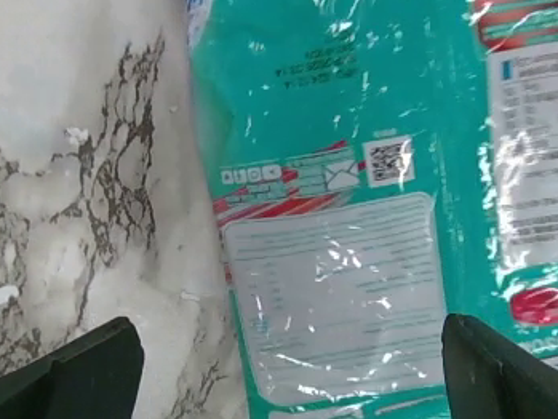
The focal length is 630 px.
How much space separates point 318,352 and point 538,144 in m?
0.083

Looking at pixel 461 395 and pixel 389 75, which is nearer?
pixel 461 395

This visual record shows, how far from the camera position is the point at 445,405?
0.614 ft

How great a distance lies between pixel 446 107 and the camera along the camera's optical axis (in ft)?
0.522

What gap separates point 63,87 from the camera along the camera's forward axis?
18.4cm

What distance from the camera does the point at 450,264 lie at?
171 mm

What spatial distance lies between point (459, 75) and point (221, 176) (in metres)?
0.066

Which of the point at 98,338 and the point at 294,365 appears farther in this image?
the point at 294,365

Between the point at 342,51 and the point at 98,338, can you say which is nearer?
the point at 98,338

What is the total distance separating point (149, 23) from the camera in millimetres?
181

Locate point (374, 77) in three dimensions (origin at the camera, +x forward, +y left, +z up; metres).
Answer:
(0.157, -0.024, 0.033)

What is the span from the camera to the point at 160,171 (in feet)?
0.627

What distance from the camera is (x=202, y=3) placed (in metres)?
0.155

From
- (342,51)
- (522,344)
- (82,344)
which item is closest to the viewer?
(82,344)

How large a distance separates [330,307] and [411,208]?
3.6 cm

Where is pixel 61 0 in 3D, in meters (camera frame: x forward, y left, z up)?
(0.178, 0.059, 0.056)

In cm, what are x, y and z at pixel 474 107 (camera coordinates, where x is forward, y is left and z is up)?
(16.0, -5.0, 2.6)

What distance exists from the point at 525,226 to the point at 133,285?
119mm

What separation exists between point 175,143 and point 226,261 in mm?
39

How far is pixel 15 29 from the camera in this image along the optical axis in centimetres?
17.9

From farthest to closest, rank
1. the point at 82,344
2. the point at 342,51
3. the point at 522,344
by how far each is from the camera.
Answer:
the point at 522,344, the point at 342,51, the point at 82,344

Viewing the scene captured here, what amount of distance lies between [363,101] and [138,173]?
0.239ft

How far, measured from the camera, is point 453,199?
0.166 m
